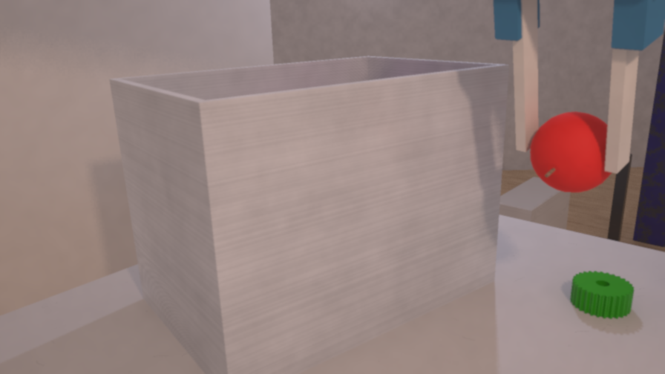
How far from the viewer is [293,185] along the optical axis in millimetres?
378

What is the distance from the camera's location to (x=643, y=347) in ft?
1.45

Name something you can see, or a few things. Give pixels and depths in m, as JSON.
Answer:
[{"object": "gear", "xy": [602, 294], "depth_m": 0.480}]

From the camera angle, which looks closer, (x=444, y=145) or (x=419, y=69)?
(x=444, y=145)

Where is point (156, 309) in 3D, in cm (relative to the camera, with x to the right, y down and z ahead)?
(-16.6, 11.6, 50.8)

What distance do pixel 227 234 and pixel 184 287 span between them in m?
0.10

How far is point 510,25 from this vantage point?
1.205 ft

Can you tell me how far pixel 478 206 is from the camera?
1.676ft

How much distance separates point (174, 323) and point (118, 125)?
184 mm

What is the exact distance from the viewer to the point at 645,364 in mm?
420

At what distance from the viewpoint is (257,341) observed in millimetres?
391

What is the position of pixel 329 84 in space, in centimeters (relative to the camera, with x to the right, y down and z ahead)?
(-0.3, -11.7, 61.2)

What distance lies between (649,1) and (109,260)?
0.76 m

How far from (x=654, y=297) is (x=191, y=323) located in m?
0.43

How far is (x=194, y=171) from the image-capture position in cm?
35.3

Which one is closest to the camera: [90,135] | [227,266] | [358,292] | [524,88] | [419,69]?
[227,266]

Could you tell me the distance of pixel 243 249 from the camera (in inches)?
14.37

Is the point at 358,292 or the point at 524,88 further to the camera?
the point at 358,292
